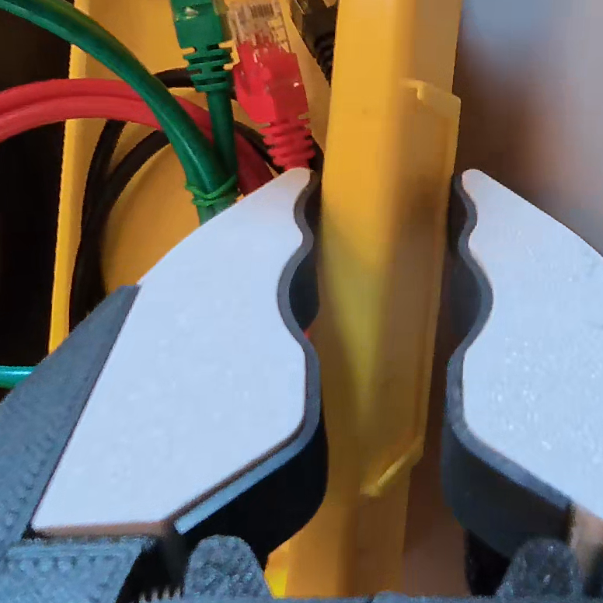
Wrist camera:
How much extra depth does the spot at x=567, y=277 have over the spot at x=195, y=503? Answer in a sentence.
The spot at x=567, y=277 sits deeper in the scene than the spot at x=195, y=503, by 2.1 cm.
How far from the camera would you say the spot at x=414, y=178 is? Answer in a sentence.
Measured from the camera, the spot at x=414, y=178 is 11.5 cm away.
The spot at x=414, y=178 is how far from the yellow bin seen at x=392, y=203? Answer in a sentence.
The straight-line distance between the yellow bin seen at x=392, y=203 and the spot at x=414, y=178 is 0.8 cm.
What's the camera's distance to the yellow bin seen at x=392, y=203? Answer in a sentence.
The yellow bin seen at x=392, y=203 sits 11.1 cm from the camera.
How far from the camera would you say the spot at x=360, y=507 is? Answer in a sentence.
Measured from the camera, the spot at x=360, y=507 is 12.5 cm away.
